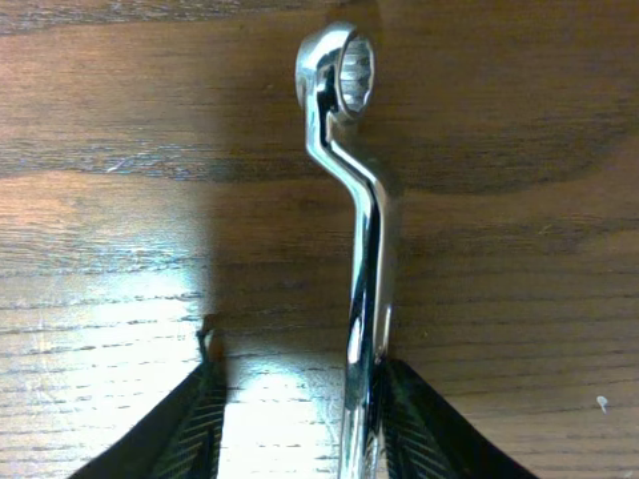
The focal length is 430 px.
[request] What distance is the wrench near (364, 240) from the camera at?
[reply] I'd say 88 mm.
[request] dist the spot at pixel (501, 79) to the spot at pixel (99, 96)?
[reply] 75 mm or so.
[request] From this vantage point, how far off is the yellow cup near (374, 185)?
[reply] There isn't a yellow cup in this view.
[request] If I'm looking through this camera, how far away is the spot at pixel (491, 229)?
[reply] 88 mm or so.
